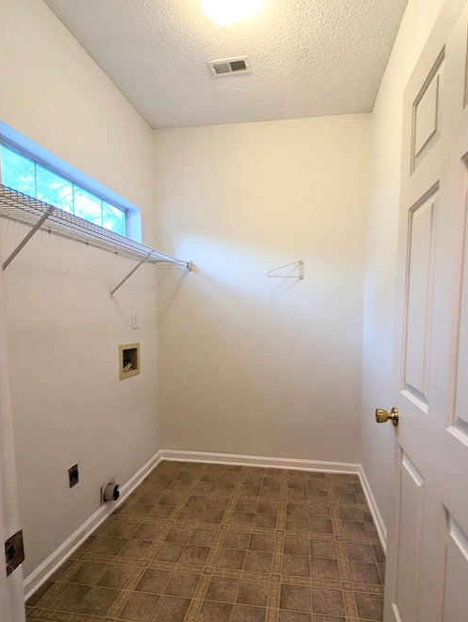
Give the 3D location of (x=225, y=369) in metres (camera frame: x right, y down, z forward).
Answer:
(-0.06, 0.52, 2.56)

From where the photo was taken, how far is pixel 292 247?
2.41 meters

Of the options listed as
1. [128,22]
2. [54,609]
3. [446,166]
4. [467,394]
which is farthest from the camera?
[128,22]

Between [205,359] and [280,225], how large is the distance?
4.26 ft

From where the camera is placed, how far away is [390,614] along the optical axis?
100 centimetres

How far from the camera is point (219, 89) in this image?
2.10m

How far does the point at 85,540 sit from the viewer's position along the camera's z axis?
1735 millimetres

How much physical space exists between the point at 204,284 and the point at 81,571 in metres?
1.96

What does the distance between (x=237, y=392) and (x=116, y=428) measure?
964 millimetres

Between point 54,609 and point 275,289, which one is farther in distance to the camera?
point 275,289

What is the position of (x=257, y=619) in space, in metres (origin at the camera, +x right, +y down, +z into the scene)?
(0.11, 1.33, 1.20)

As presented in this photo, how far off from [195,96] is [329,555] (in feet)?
9.89

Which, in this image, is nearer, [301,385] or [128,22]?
[128,22]

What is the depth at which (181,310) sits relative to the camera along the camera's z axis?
2.62m

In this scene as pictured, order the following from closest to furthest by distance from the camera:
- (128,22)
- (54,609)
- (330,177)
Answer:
(54,609)
(128,22)
(330,177)

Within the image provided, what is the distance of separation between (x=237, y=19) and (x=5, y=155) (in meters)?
1.28

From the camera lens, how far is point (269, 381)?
8.12ft

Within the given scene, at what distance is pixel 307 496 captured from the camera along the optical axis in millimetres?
2031

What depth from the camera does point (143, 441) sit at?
7.95 ft

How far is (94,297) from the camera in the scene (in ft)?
6.20

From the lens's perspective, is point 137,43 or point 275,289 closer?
point 137,43

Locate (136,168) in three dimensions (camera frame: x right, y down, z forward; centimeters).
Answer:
(-73, -107, 237)

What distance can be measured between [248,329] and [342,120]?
70.5 inches
